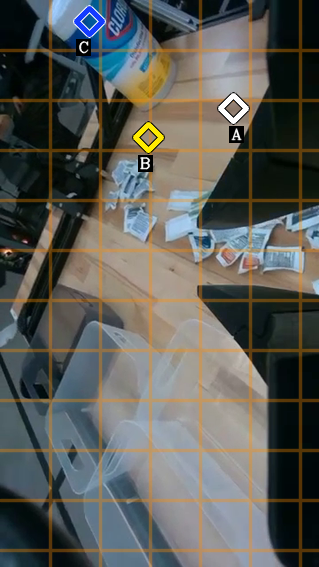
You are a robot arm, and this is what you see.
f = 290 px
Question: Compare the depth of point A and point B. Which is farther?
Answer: Farther: point B

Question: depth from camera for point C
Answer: Maybe 0.435 m.

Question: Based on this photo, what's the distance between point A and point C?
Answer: Close to 0.258 m.

